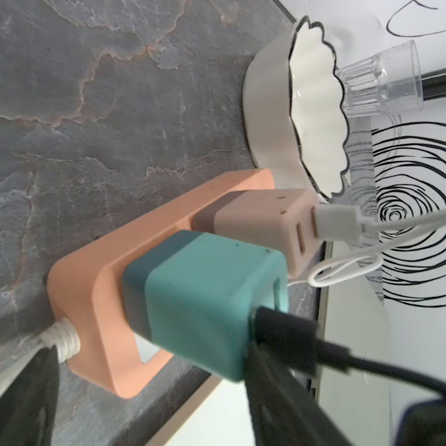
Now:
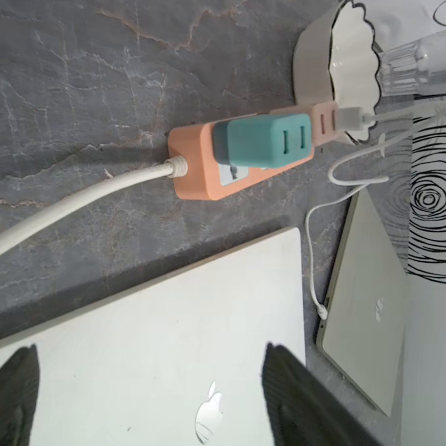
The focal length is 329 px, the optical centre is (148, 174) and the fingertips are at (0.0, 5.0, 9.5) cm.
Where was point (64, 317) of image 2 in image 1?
out of view
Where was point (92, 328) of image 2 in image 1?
out of view
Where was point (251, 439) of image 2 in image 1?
out of view
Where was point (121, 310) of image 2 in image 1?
out of view
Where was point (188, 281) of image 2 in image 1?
out of view
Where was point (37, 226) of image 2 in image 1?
out of view
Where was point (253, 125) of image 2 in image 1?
[192, 303]
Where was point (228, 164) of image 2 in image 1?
[150, 341]
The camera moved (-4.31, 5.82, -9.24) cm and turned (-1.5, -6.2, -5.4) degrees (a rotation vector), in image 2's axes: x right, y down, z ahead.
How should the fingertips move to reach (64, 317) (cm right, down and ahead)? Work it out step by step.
Match in image 1: out of view, so can't triangulate
Estimated depth ≈ 17.3 cm
Right of the camera ≈ -4.4 cm
Down from the camera ≈ 7.0 cm
Offset = (right, down, depth) - fingertips = (-4.4, 7.0, 17.3) - (0.0, 5.0, 9.5) = (-4.4, 2.0, 7.8) cm
Between the fingers? no
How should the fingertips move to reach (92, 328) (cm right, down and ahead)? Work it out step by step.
Match in image 1: out of view, so can't triangulate
Estimated depth ≈ 17.9 cm
Right of the camera ≈ -3.1 cm
Down from the camera ≈ 7.8 cm
Offset = (right, down, depth) - fingertips = (-3.1, 7.8, 17.9) - (0.0, 5.0, 9.5) = (-3.1, 2.8, 8.4) cm
Between the fingers? no
